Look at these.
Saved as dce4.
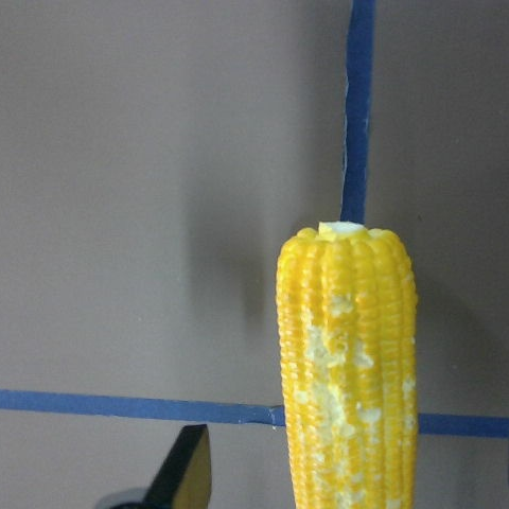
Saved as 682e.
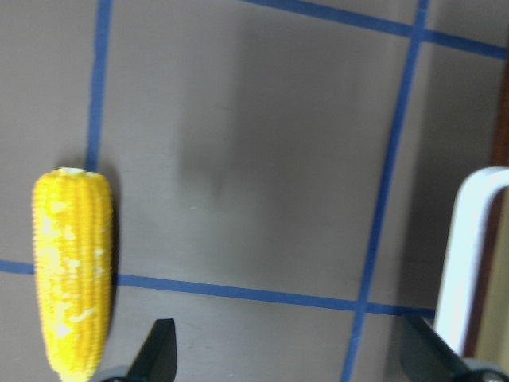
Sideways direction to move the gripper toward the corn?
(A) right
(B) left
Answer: B
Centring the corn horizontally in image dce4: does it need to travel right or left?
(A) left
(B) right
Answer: A
